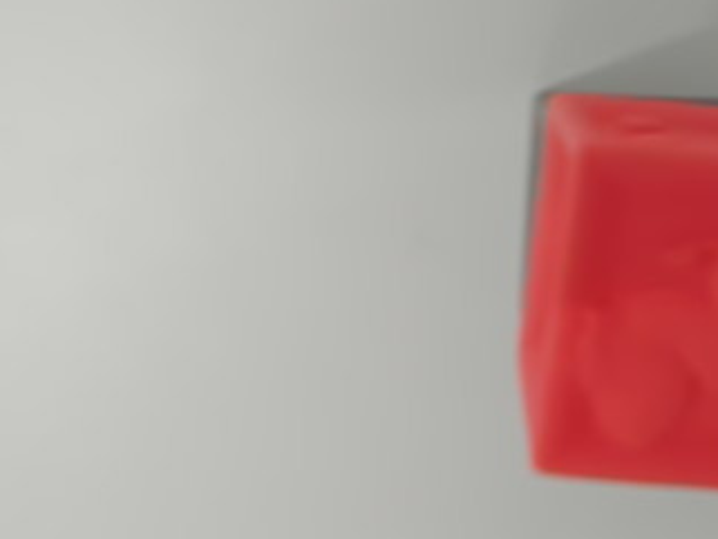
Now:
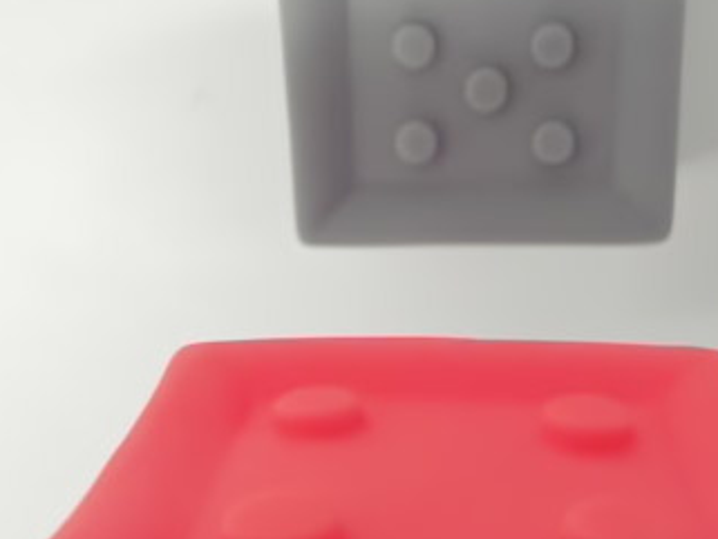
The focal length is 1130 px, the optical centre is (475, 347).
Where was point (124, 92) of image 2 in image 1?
[369, 233]
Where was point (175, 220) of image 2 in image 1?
[397, 328]
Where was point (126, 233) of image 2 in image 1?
[358, 336]
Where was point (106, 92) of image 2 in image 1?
[356, 233]
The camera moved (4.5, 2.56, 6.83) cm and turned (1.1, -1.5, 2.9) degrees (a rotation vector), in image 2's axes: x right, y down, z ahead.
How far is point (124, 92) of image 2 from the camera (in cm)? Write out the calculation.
Match in image 1: (369, 233)
Lens distortion: small
With the camera's turn undone = (369, 233) rotated by (-1.1, 1.5, -2.9) degrees = (394, 260)
Parallax in x = 394 - 124 = 270 px
Pixels from centre = 394 - 475 = -81 px
Depth = (focal length · move right - pixels from centre · move ahead) / parallax = (1130 · 4.5 - (-81) · 6.83) / 270 = (5085 - (-553.23)) / 270 = 5638.23 / 270 = 20.9 cm
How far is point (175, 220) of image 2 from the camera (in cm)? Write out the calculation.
Match in image 1: (397, 328)
Lens distortion: small
With the camera's turn undone = (397, 328) rotated by (-1.1, 1.5, -2.9) degrees = (426, 353)
Parallax in x = 426 - 175 = 251 px
Pixels from centre = 426 - 475 = -49 px
Depth = (focal length · move right - pixels from centre · move ahead) / parallax = (1130 · 4.5 - (-49) · 6.83) / 251 = (5085 - (-334.67)) / 251 = 5419.67 / 251 = 21.6 cm
